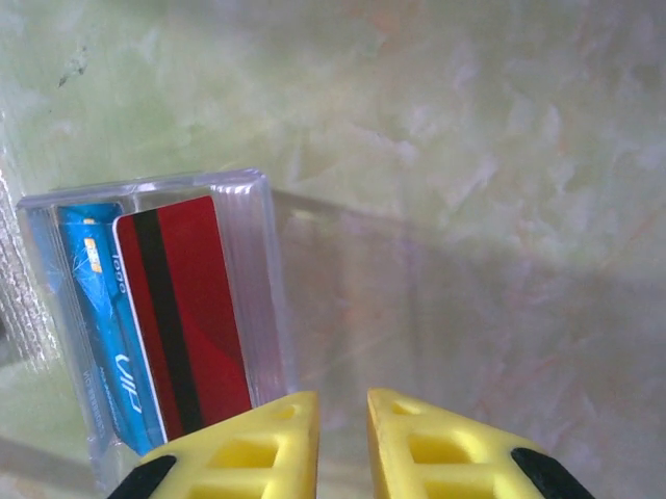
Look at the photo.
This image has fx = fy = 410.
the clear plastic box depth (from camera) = 14 cm
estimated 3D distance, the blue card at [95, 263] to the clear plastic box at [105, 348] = 3 cm
